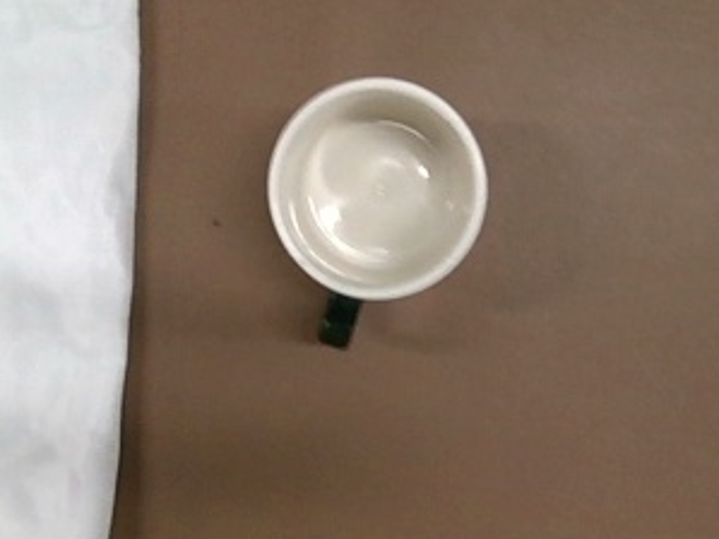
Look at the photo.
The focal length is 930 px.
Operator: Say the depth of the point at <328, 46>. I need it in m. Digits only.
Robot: 0.492
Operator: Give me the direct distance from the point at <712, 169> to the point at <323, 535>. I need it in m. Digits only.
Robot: 0.285
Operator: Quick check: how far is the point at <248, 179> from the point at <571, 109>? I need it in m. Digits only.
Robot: 0.172
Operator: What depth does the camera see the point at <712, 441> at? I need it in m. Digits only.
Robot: 0.490
